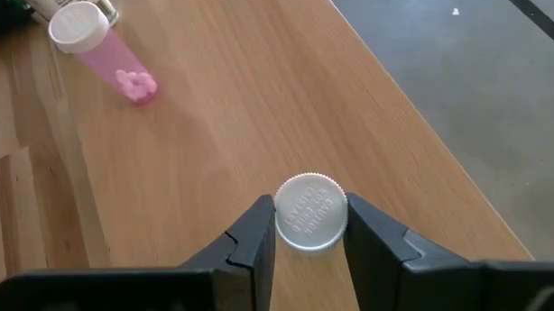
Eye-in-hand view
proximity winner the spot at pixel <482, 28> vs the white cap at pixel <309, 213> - The white cap at pixel <309, 213>
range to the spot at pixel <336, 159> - 16.8 centimetres
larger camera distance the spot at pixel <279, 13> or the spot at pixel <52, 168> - The spot at pixel <52, 168>
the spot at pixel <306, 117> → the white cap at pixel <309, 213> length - 9.1 centimetres
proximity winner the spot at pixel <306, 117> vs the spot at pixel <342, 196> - The spot at pixel <342, 196>
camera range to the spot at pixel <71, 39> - 13.8 centimetres
